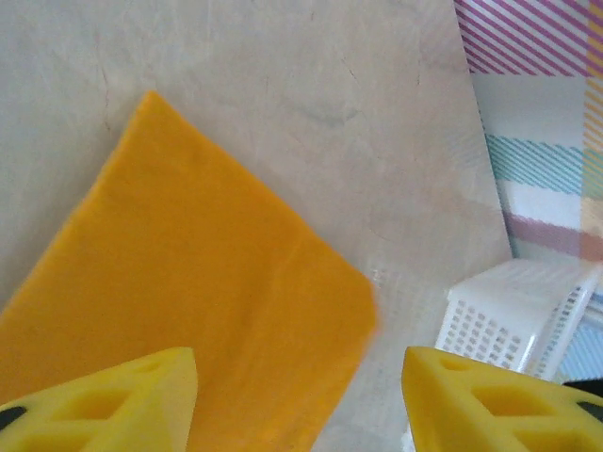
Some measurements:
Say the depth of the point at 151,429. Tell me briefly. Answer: The depth is 6.7 centimeters.
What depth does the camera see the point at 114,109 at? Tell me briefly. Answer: It's about 14.6 centimeters away.
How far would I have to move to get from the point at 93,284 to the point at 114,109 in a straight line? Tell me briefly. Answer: Best guess: 7.5 centimeters.
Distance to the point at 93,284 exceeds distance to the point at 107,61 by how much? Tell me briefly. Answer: Just about 2.2 centimeters.
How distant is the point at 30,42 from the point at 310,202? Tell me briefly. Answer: approx 15.8 centimeters
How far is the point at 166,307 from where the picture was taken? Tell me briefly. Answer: I'd estimate 18.7 centimeters.
